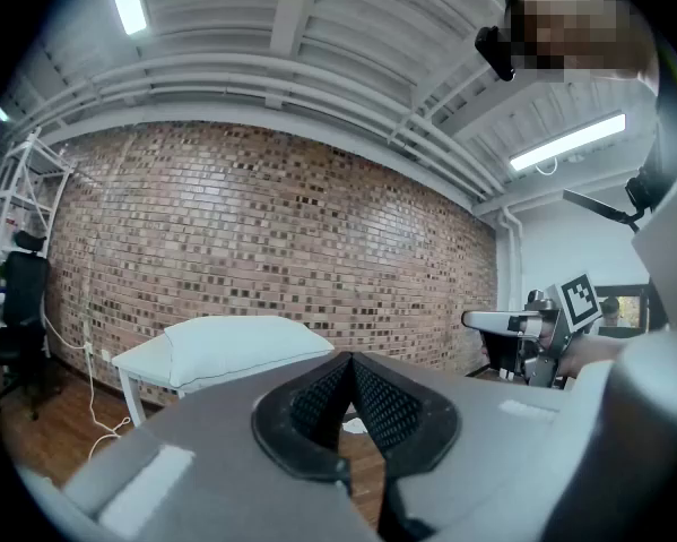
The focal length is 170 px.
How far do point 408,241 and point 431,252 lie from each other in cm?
32.0

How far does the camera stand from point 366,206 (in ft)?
4.53

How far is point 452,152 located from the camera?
1439mm

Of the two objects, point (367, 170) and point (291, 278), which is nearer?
point (291, 278)

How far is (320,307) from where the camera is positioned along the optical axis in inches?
47.38

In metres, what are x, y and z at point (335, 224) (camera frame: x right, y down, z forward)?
(-0.027, -0.356, 1.278)

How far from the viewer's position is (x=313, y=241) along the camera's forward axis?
1217 millimetres

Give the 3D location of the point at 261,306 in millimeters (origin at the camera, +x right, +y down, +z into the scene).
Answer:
(-513, 233, 1075)

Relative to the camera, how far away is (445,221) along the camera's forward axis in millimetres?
1724

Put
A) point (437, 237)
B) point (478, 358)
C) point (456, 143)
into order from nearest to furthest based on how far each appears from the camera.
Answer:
1. point (456, 143)
2. point (437, 237)
3. point (478, 358)

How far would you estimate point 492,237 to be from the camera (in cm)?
214.7

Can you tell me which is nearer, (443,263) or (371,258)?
(371,258)

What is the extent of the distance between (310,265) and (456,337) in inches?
73.15

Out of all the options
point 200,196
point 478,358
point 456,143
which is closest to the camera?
point 200,196

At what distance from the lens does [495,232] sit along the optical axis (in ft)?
7.23

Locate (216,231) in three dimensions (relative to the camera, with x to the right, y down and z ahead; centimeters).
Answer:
(-82.2, -26.5, 100.3)

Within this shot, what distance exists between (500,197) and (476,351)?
2.23m

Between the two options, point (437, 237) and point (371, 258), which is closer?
point (371, 258)

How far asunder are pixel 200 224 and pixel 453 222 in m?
2.49

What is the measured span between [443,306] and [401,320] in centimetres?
60.0

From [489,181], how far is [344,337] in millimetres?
2351

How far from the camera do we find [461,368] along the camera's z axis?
1.72 m

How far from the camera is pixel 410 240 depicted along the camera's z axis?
4.964 feet
